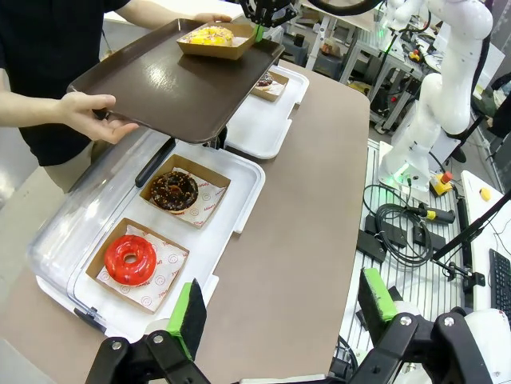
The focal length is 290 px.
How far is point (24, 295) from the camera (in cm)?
38.9
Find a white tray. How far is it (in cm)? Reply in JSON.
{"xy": [258, 128], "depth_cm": 75.2}
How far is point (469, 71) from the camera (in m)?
0.576
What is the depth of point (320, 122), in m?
0.842
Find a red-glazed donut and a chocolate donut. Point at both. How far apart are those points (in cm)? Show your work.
Red-glazed donut: at (130, 274), depth ≈ 43.7 cm
Chocolate donut: at (174, 191), depth ≈ 55.8 cm
Gap in the image plane ≈ 14.4 cm
Depth gap = 55.8 − 43.7 = 12.1 cm
Distance = √(gap in the image plane² + depth gap²) = √(14.4² + 12.1²) = 18.8 cm
